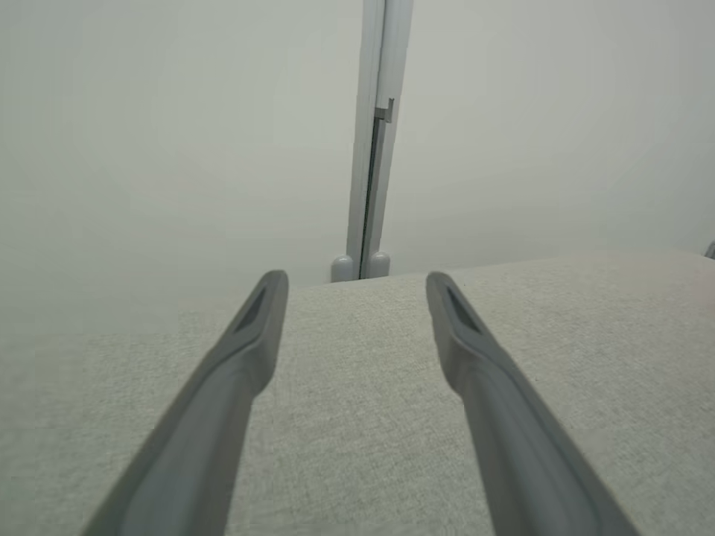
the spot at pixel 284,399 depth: 0.220 metres.
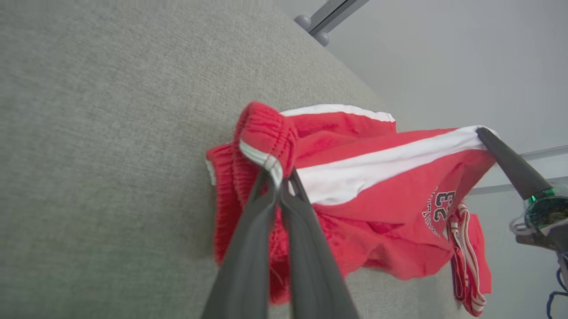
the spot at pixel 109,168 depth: 0.101 metres.
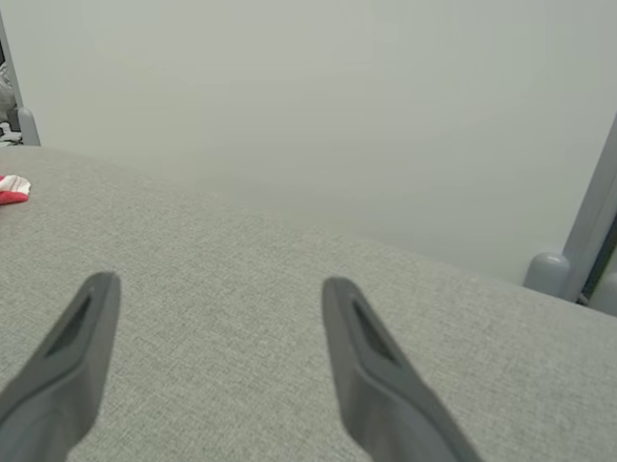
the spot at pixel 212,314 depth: 0.306 metres.
